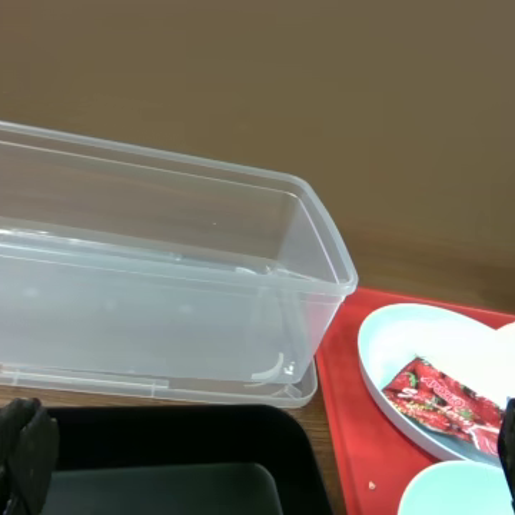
> Of two statements, 'the black tray at x=168, y=458 is left of the centre' and 'the black tray at x=168, y=458 is right of the centre', which is true, the second or the first?
the first
> Pushing the crinkled red wrapper at x=425, y=394 rightward: does that bring it nearer the image centre?
no
